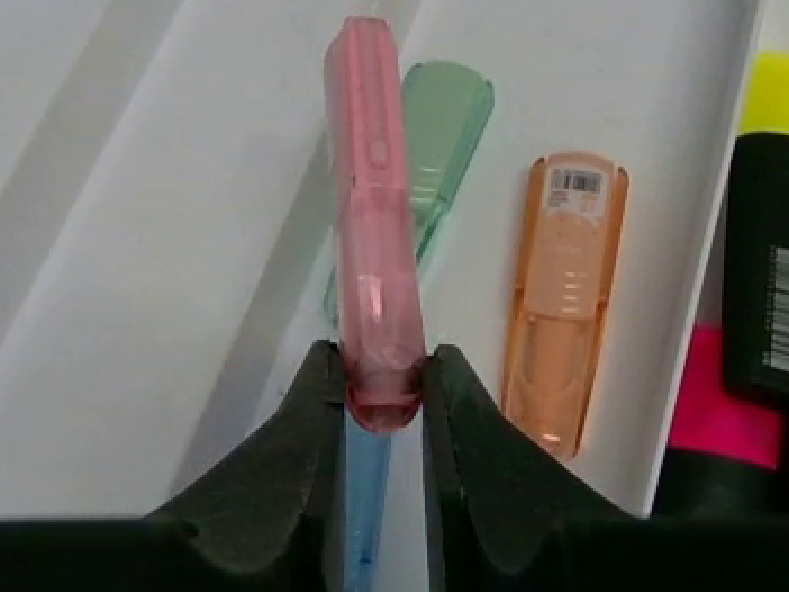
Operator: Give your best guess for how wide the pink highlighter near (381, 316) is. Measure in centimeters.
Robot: About 1.2 centimeters, judging by the image.
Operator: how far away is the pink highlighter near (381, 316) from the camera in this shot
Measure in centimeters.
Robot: Estimated at 13.9 centimeters.
